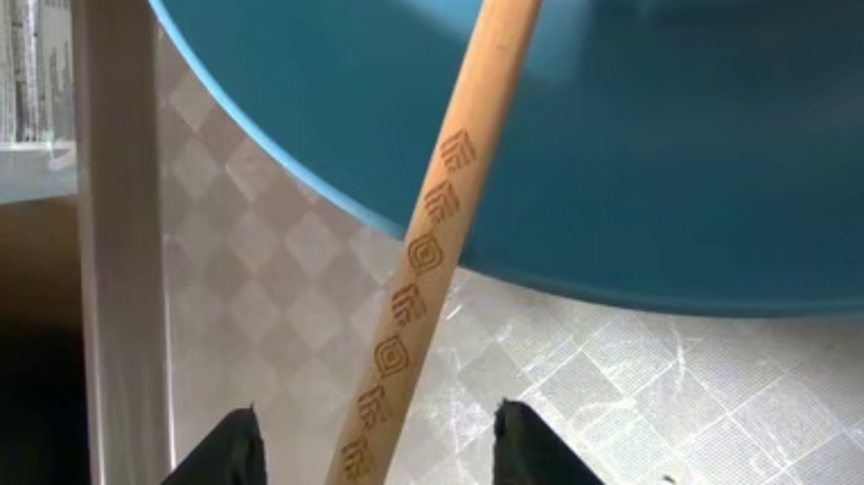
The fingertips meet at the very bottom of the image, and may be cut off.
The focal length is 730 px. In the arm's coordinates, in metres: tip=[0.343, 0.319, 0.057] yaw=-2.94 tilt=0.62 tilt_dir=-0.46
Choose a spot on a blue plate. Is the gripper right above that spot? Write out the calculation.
Blue plate: at (799, 140)
Spot straight below the gripper: (361, 470)
Gap right in the image ~ 0.049 m
Gap up in the image ~ 0.043 m
Image right, in the arm's axes = (cos(yaw), sin(yaw)) = (cos(-2.94), sin(-2.94)) = (-0.980, -0.200)
Image up, in the arm's axes = (-sin(yaw), cos(yaw)) = (0.200, -0.980)
Move = gap right * image right + gap up * image up = 0.049 * (-0.980, -0.200) + 0.043 * (0.200, -0.980) = (-0.039, -0.052) m
Target = tip + move = (0.343, 0.319) + (-0.039, -0.052) = (0.304, 0.267) m
Distance to move = sqrt((-0.039)**2 + (-0.052)**2) = 0.065 m
Lined up (within 0.02 m)? 0.065 >= 0.02, so no
